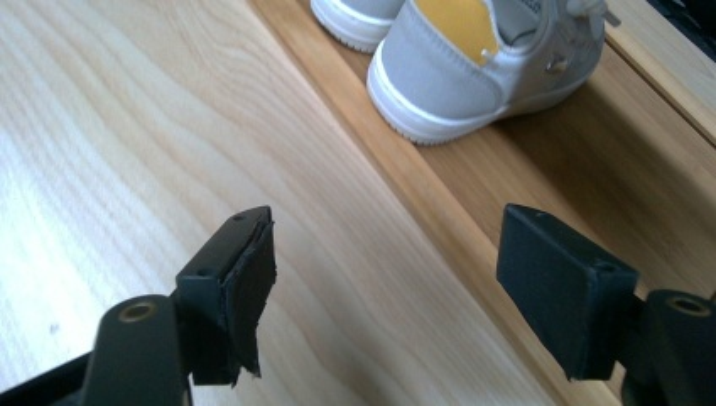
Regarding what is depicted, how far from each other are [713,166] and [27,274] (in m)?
0.37

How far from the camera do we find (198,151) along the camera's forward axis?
0.17 metres

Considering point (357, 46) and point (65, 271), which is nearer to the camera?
point (65, 271)

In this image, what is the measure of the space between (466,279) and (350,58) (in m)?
0.13

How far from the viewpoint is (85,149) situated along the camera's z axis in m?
0.15

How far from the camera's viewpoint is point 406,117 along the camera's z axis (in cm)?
17.3

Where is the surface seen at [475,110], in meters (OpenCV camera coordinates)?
(0.054, -0.042, 0.168)

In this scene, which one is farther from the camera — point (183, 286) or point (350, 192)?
point (350, 192)

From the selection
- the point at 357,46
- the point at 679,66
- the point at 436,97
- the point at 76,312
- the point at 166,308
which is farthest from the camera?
the point at 679,66

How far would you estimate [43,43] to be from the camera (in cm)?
16.9

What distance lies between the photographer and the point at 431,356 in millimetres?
154

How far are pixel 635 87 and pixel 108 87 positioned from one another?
0.32 metres

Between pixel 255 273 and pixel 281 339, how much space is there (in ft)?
0.25

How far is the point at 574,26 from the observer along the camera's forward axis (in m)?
0.16

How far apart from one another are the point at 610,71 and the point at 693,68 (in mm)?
86

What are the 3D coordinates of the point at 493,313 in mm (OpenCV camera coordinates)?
(61, 50, 164)

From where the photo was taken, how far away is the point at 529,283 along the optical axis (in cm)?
8.4

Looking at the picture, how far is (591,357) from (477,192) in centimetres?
12.7

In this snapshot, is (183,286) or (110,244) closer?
(183,286)

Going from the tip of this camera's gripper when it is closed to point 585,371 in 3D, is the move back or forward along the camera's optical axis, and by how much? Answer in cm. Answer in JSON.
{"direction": "back", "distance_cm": 4.4}

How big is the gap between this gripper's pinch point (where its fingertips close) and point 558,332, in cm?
5.4

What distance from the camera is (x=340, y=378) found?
5.63 inches

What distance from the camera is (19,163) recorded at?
0.15 metres

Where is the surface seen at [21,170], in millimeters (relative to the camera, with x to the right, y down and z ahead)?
(-135, -13, 146)

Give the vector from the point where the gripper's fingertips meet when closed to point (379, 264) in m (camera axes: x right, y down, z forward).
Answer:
(0.001, 0.021, 0.052)

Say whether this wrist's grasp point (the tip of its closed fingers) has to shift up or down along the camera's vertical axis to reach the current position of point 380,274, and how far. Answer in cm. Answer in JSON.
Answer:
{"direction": "down", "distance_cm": 2.5}

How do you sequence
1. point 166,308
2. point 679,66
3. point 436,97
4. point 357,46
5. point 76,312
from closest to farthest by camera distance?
1. point 166,308
2. point 76,312
3. point 436,97
4. point 357,46
5. point 679,66
